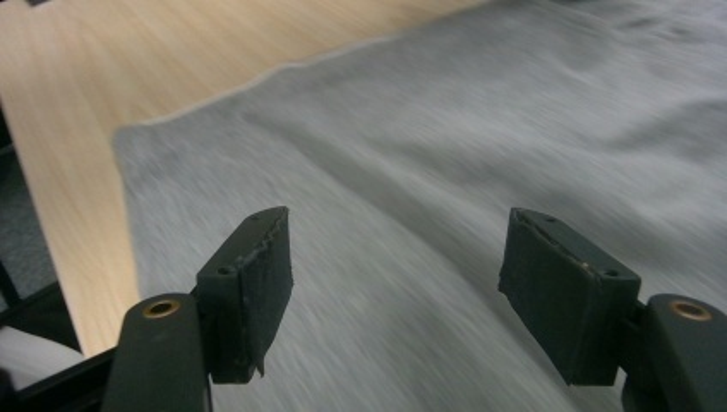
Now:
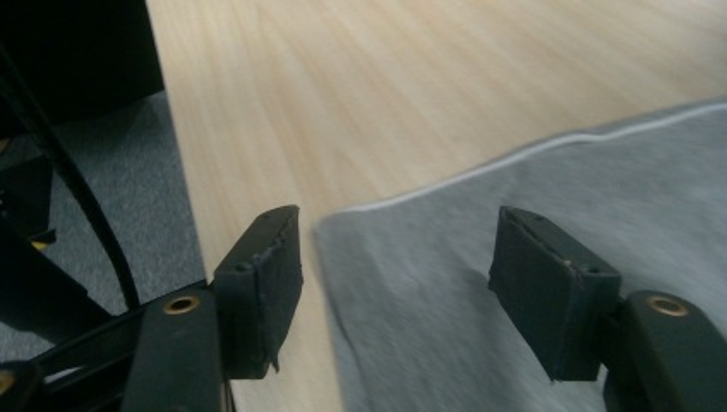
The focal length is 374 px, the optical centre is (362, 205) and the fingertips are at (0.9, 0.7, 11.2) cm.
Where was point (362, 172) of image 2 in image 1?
[148, 112]
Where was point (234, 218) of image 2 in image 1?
[60, 171]
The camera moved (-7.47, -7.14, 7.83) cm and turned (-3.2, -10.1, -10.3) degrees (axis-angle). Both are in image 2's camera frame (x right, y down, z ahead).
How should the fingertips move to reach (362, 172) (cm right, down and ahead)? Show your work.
Match in image 1: (148, 112)
Lens distortion: small
With the camera's turn undone = (148, 112) rotated by (3.2, 10.1, 10.3) degrees = (245, 68)
Parallax in x = 245 - 362 = -117 px
Pixels from centre = 245 - 362 = -117 px
Depth = (focal length · move right - pixels from centre · move ahead) / parallax = (374 · (-7.47) - (-117) · 7.83) / (-117) = (-2793.78 - (-916.11)) / (-117) = -1877.67 / (-117) = 16.0 cm
Right of the camera = (x - centre x) · depth / focal length = (362 - 362) · 16.0 / 374 = 0.0 cm
Down from the camera = (y - centre y) · depth / focal length = (172 - 205) · 16.0 / 374 = -1.4 cm
Offset = (right, down, depth) - fingertips = (0.0, -1.4, 16.0) - (0.9, 0.7, 11.2) = (-0.9, -2.1, 4.8) cm
Would the fingertips close on that exact spot? no
